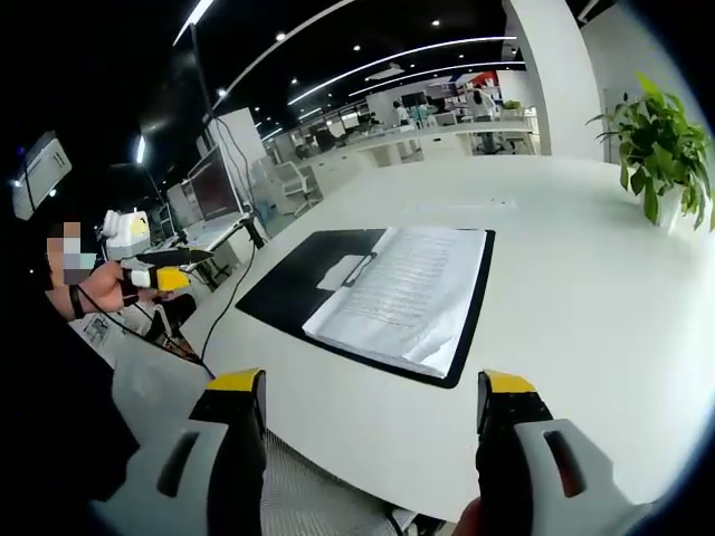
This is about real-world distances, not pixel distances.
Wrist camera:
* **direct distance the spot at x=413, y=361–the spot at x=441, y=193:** 53.9cm
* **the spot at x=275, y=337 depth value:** 35.9cm
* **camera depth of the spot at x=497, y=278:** 30.8cm
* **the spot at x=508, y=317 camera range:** 25.1cm
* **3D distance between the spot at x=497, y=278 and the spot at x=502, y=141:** 435.1cm
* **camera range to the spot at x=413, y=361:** 23.4cm
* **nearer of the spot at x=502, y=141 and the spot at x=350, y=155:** the spot at x=350, y=155
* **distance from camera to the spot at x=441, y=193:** 63.2cm
